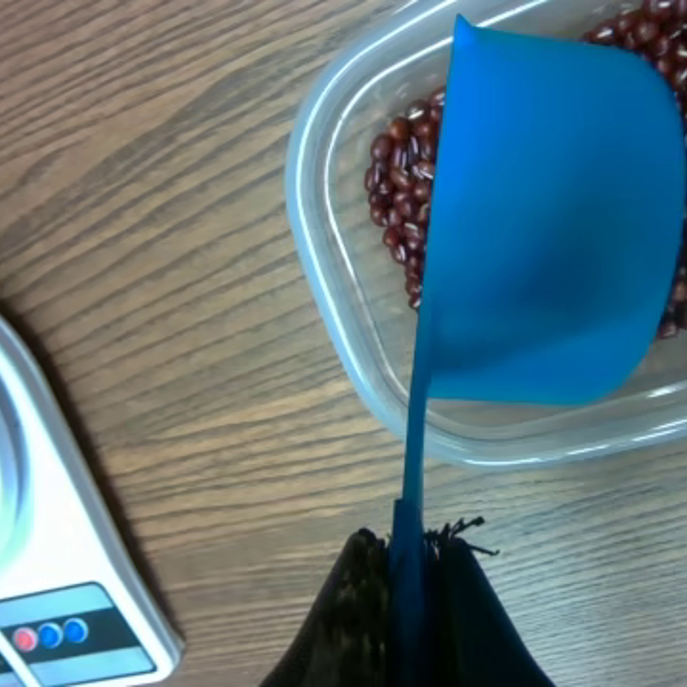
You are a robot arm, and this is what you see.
Along the direction of approach, how far does the white scale @ [39, 613] lie ahead of the tips? Report lengths in centimetres. Around 12.6 centimeters
Is it a move to the right to line the TCP up with the white scale @ [39, 613]? Reply YES or NO. NO
In the wrist camera's image, what's the vertical gap between the white scale @ [39, 613] and the gripper's pointing direction? Report lengths in centimetres. 15.4 centimeters down
